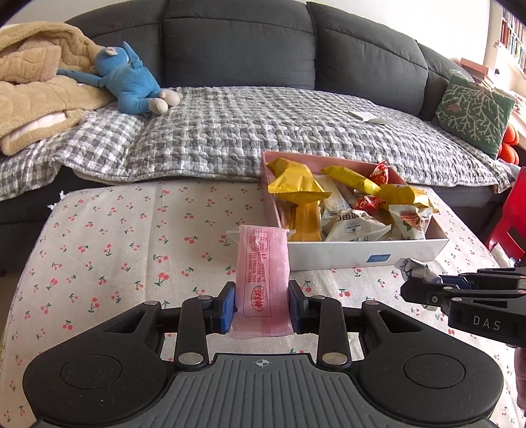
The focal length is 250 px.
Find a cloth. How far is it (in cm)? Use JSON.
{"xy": [115, 237], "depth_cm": 28.1}
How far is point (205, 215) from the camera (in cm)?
33.4
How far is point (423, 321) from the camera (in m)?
0.228
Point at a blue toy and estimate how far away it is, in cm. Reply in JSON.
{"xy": [131, 82], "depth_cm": 50.0}
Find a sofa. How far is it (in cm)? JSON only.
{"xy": [237, 40], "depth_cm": 65.9}
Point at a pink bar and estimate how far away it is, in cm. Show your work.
Pixel: (262, 280)
Endpoints: (235, 282), (288, 279)
Size in the image = sqrt((288 - 235)^2 + (282 - 279)^2) = 53 px
True size ≈ 2.9 cm
Depth = focal length * true size / size in the image = 250 * 2.9 / 53 = 13.7 cm
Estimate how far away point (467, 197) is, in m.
0.572
